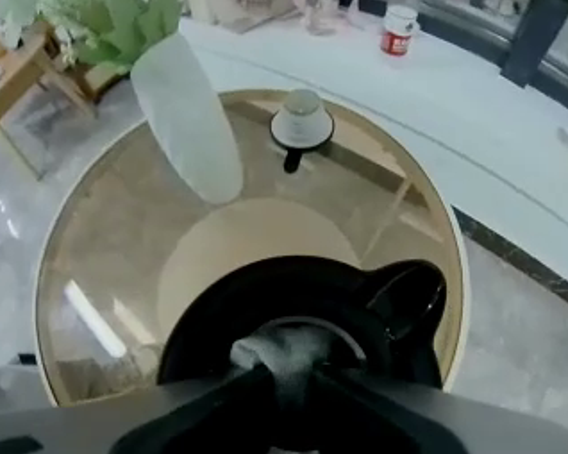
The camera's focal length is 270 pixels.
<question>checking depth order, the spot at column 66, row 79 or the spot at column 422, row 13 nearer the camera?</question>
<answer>the spot at column 422, row 13</answer>
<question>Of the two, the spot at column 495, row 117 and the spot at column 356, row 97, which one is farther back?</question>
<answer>the spot at column 356, row 97</answer>
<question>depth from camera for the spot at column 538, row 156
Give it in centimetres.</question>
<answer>approximately 43.2 centimeters</answer>
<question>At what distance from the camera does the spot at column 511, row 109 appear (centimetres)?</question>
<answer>approximately 48.4 centimeters</answer>
